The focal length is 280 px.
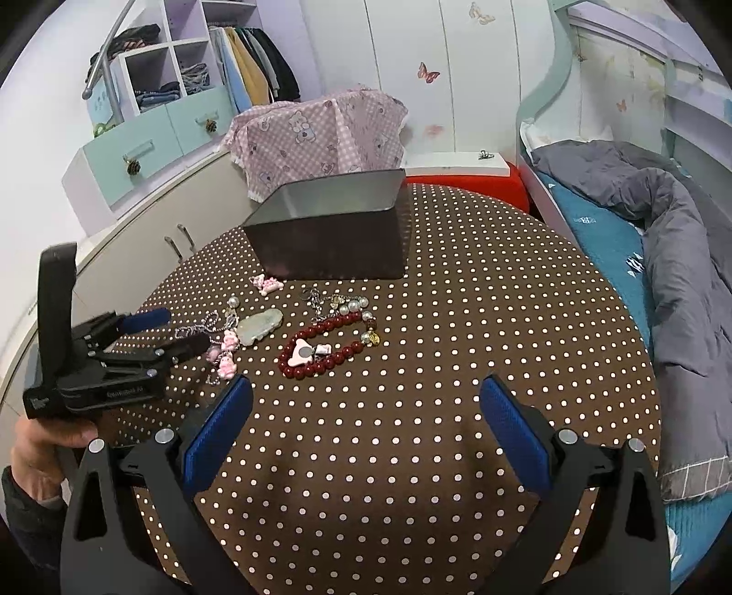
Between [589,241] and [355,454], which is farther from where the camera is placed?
[589,241]

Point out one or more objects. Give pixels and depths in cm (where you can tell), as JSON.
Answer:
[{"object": "grey duvet", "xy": [664, 238]}, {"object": "box", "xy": [334, 229], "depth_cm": 22.1}, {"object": "red bracelet", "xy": [330, 348]}]

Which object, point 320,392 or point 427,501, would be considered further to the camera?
point 320,392

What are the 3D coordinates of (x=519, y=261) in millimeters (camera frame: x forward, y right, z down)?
(235, 145, -35)

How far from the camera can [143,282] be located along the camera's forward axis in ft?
2.120

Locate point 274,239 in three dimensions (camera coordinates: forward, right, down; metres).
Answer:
(0.241, -0.081, -0.053)

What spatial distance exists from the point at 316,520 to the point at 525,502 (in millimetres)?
112

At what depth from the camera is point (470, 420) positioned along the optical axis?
0.146 metres

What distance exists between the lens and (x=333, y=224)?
218 millimetres

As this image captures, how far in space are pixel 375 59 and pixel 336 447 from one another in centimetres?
171.2

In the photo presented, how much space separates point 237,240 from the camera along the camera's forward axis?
370mm

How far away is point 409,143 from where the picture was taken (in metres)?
1.472

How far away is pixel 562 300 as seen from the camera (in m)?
0.192

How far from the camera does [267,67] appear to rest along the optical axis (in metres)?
1.008

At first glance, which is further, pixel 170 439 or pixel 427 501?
pixel 427 501

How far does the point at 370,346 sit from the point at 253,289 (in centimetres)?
14.9

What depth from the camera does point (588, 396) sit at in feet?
0.434

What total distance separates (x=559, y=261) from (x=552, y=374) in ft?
0.418
